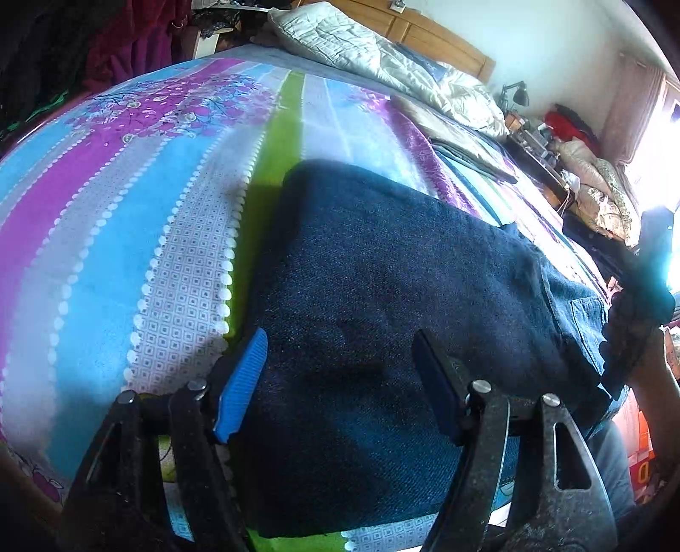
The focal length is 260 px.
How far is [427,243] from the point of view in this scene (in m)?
0.187

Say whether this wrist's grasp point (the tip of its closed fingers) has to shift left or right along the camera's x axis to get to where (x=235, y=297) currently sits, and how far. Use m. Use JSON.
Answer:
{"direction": "left", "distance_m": 0.052}

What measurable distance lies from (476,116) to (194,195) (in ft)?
4.747

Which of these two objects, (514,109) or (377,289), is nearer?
(377,289)

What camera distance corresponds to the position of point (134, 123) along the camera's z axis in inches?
7.57

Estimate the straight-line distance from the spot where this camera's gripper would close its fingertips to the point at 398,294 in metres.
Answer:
0.048

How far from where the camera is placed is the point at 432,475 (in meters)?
0.088

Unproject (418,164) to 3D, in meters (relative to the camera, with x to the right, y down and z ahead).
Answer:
(0.122, -0.162, 0.363)

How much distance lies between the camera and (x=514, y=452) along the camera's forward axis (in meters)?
0.101

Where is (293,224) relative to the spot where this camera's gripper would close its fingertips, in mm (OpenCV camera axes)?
(-27, -64, 31)

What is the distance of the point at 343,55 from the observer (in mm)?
849

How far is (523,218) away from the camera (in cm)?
45.6

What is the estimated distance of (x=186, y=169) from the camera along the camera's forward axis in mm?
174

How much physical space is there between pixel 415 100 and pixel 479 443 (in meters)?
1.219

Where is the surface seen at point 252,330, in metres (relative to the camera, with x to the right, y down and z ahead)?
(-0.035, 0.024, 0.103)

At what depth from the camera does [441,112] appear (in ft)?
3.228

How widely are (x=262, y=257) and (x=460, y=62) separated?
1.918 metres

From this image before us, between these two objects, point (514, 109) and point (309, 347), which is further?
point (514, 109)

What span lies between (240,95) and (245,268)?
327 mm

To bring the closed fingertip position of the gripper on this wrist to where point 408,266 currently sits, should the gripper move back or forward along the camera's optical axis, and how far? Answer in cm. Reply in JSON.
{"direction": "forward", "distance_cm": 3.7}

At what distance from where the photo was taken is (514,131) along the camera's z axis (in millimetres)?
1322

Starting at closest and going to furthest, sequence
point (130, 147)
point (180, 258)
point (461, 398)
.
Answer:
point (461, 398)
point (180, 258)
point (130, 147)

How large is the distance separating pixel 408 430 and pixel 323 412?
1.61 inches

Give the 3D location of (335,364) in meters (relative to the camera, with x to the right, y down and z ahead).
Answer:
(-0.001, 0.042, 0.115)

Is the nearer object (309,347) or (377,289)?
(309,347)

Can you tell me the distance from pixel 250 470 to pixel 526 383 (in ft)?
0.605

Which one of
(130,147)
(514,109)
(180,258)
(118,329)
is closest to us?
(118,329)
